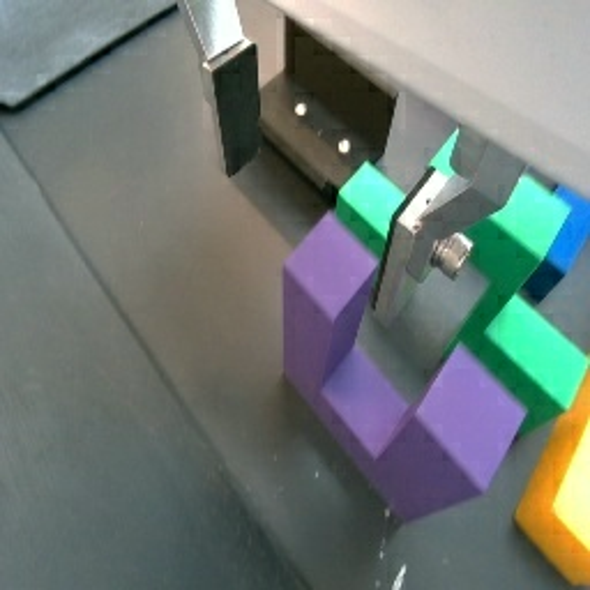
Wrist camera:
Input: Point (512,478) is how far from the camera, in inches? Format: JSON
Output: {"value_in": 8.6}
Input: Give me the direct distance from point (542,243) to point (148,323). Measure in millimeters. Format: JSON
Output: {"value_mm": 237}
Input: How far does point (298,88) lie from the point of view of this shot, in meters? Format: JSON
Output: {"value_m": 0.340}
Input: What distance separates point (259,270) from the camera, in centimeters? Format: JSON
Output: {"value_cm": 27.3}
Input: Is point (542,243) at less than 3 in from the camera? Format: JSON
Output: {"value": false}
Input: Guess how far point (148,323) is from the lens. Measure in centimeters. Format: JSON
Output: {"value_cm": 25.6}
